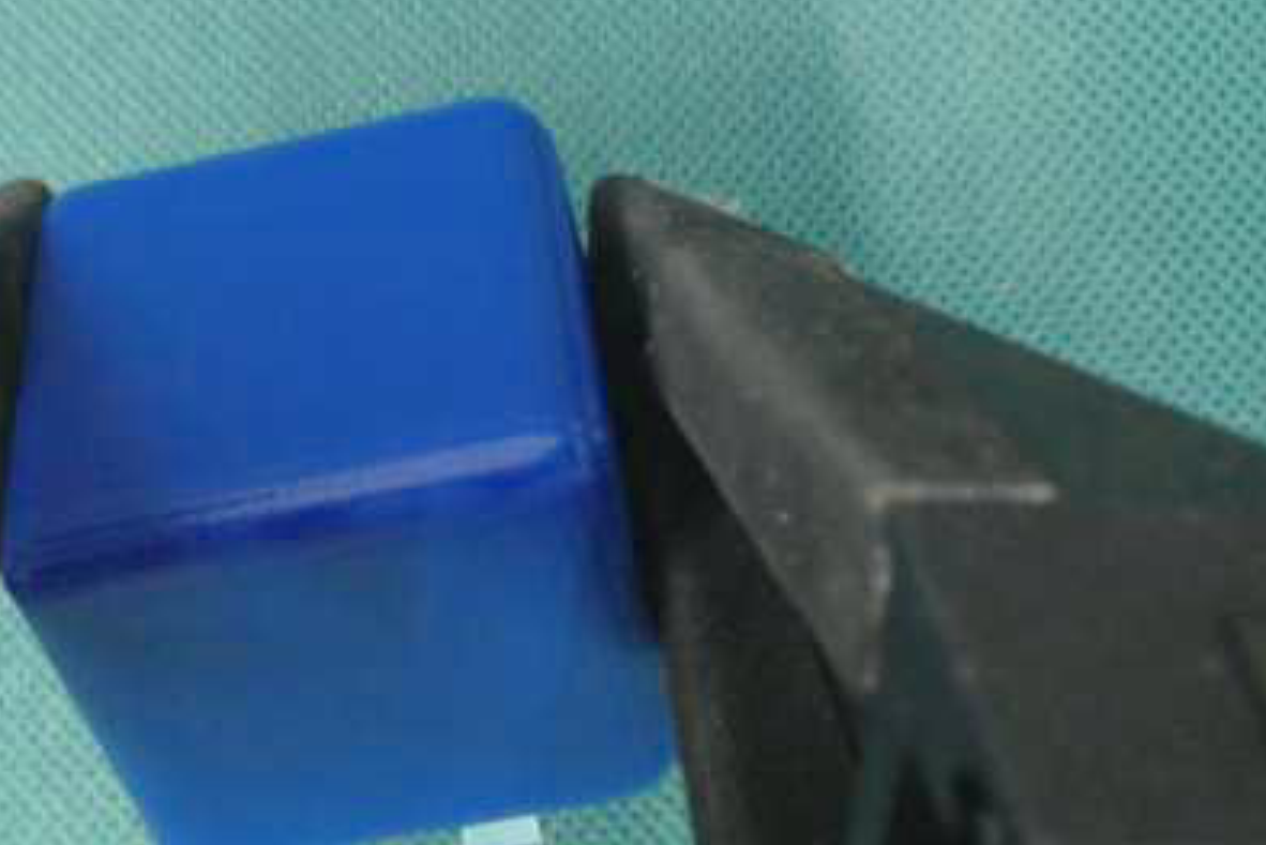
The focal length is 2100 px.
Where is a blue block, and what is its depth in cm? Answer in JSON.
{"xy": [322, 467], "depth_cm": 12.9}
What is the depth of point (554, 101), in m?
0.20
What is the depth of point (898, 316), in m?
0.12
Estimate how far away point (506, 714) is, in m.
0.14
